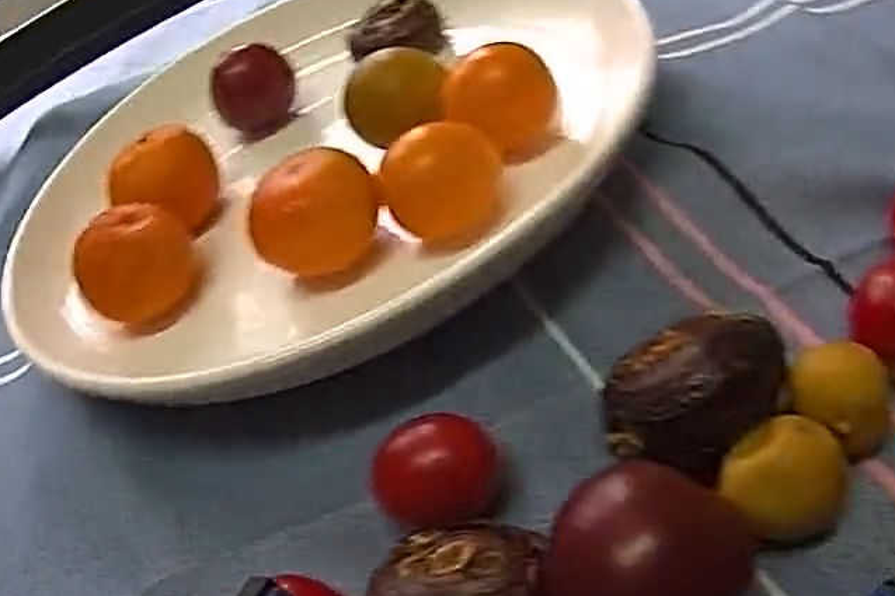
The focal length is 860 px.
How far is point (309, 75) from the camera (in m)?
0.36
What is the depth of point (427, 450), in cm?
19.1
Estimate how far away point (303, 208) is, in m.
0.24
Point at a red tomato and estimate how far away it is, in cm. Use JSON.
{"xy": [438, 467], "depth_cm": 19.0}
